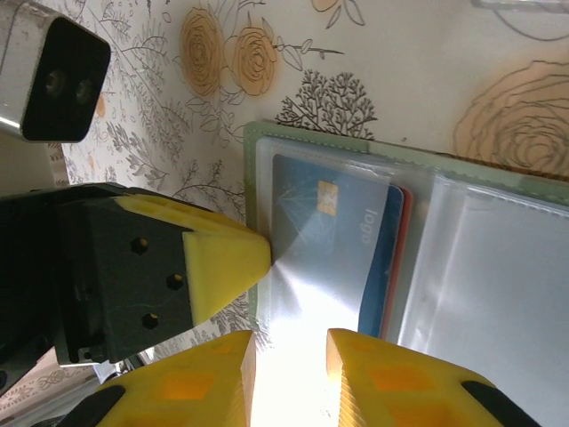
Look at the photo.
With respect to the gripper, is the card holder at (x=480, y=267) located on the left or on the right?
right
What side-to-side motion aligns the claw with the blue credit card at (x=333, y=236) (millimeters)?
right 15 mm
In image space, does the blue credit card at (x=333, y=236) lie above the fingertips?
yes
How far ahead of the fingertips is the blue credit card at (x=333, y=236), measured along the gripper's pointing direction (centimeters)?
about 3.7 cm
